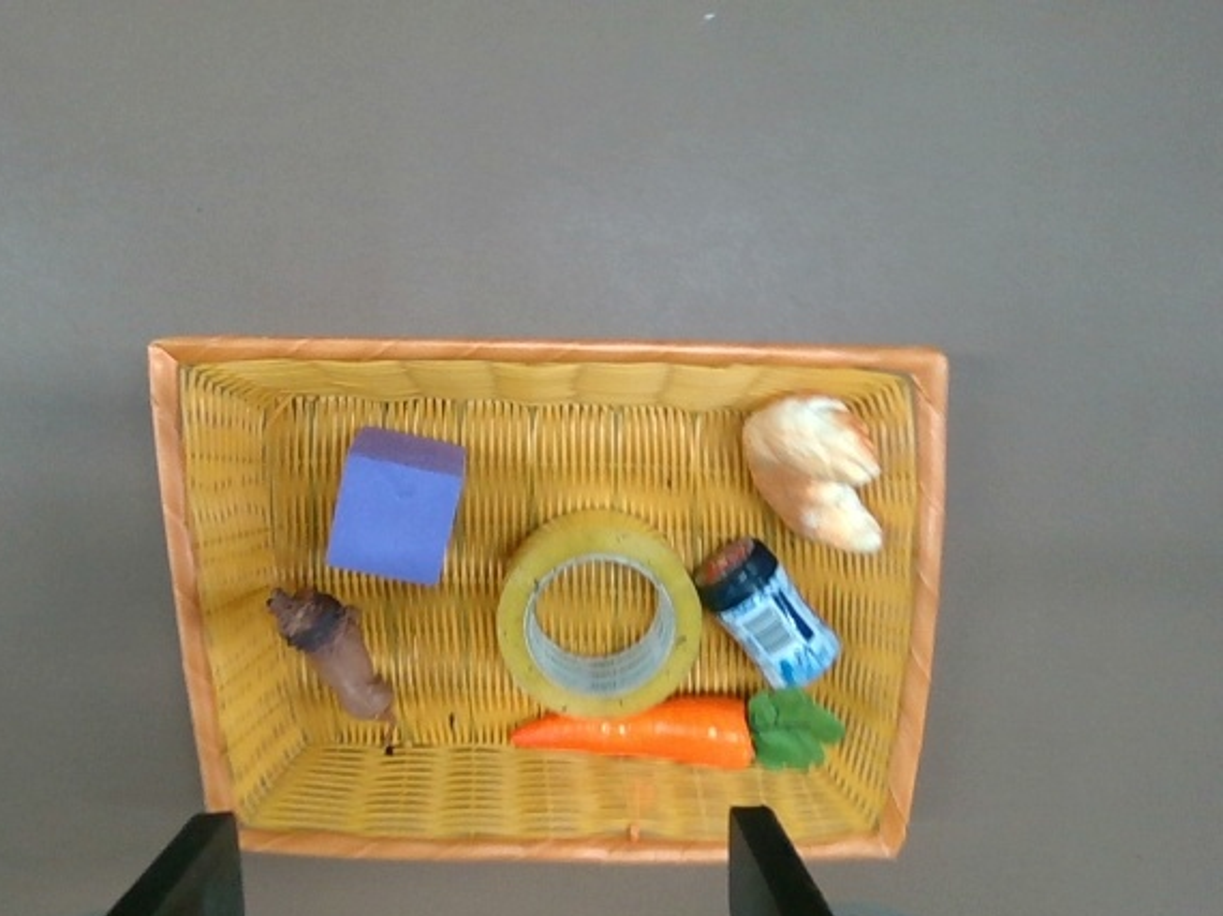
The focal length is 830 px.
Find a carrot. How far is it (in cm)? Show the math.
Position in the image: (696, 730)
Edge pixels: (516, 732), (749, 732)
Span in pixels = 749 - 516 = 233 px
Real span ≈ 13.8 cm
Depth = focal length * real span / span in pixels = 830 * 13.8 / 233 = 49.2 cm
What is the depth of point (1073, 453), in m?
0.479
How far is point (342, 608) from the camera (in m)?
0.449
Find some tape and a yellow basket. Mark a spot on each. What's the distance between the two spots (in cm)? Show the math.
Tape: at (629, 681), depth ≈ 46.6 cm
Yellow basket: at (567, 427), depth ≈ 47.4 cm
Gap in the image plane ≈ 14.7 cm
Depth gap = 47.4 - 46.6 = 0.8 cm
Straight-line distance = sqrt(gap in the image plane^2 + depth gap^2) = sqrt(14.7^2 + 0.8^2) = 14.7 cm
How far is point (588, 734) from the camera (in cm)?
49.3
